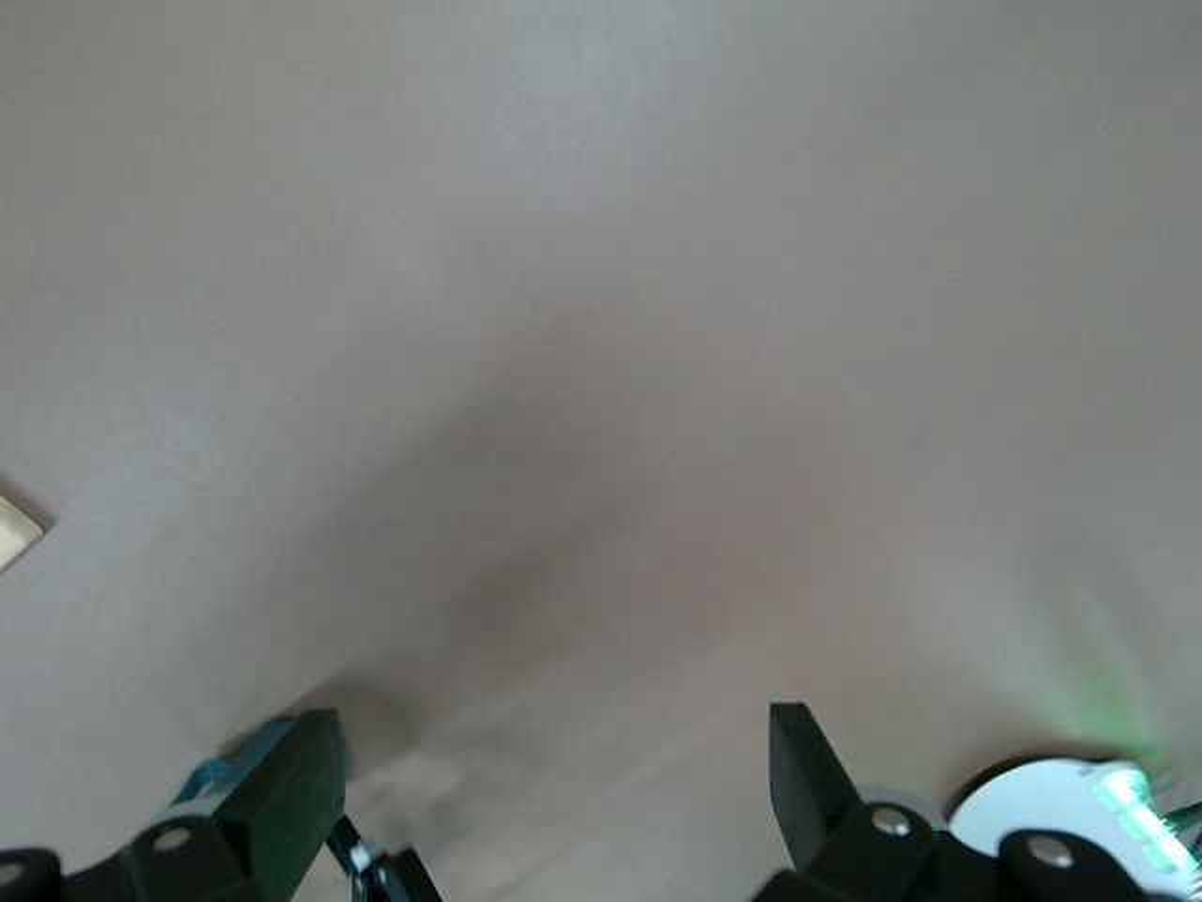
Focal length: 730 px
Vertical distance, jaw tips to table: 29.5 cm
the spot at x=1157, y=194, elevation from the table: 0.0 cm
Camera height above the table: 42.7 cm
